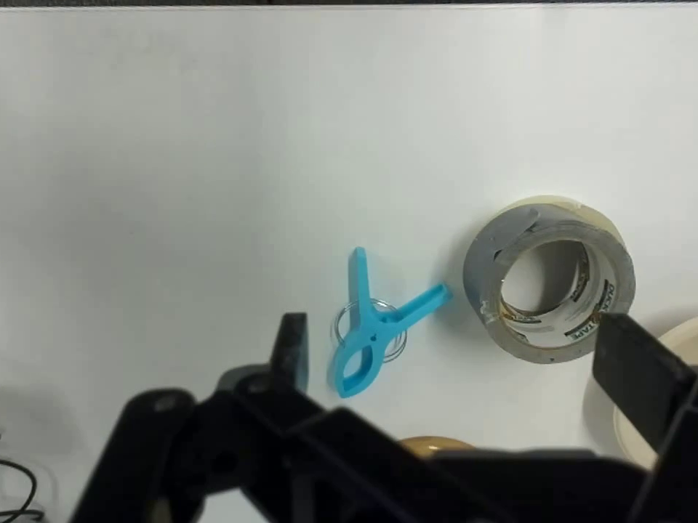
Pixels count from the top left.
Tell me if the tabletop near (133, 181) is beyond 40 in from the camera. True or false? False.
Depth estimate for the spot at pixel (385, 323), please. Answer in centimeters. Around 41.6 cm.
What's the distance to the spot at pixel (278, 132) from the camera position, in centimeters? Around 38.7 cm.
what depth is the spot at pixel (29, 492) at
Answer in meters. Around 0.474 m.
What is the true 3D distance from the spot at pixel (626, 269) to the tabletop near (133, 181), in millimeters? Around 349 mm.
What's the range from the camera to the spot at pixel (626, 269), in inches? Around 13.6 in.
